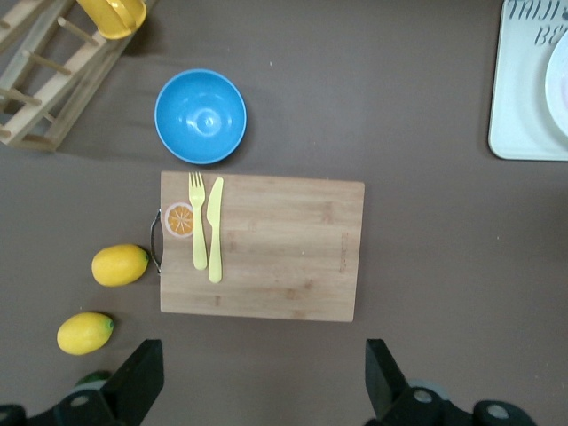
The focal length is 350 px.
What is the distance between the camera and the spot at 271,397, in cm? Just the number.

60.9

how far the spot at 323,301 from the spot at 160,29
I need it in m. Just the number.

0.510

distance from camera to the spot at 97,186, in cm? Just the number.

56.4

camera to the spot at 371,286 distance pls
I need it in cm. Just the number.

58.9

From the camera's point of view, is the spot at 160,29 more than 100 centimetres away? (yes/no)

no

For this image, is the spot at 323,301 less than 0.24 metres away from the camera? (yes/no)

no

